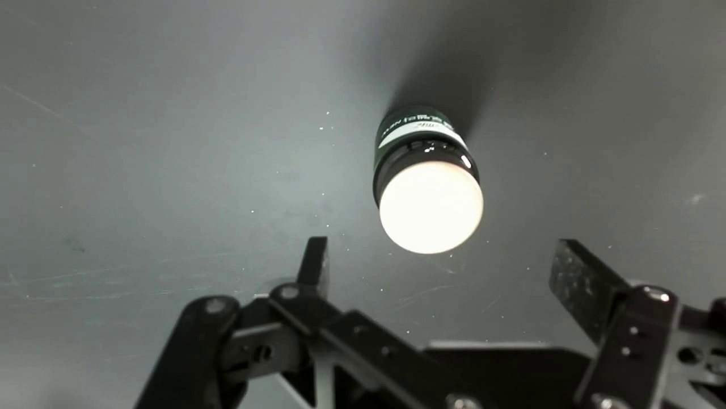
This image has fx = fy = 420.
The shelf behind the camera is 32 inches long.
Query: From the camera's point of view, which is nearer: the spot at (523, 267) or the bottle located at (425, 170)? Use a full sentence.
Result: Comparing how far the spot at (523, 267) and the bottle located at (425, 170) are from the camera, the nearer is the bottle located at (425, 170).
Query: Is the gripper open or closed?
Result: Open
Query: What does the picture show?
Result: A small dark bottle-like container with a pale round top sits on a grey surface in front of a black robot gripper.
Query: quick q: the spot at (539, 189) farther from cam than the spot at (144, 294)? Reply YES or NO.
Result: NO.
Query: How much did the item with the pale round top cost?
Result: The photo doesn't show what it cost.
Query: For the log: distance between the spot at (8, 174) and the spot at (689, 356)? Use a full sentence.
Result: The vector from the spot at (8, 174) to the spot at (689, 356) has a length of 0.458 m.
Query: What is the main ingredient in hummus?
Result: Chickpeas
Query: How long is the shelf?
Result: 32 inches
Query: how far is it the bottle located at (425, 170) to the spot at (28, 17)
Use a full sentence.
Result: The distance from the bottle located at (425, 170) to the spot at (28, 17) is 0.304 m.
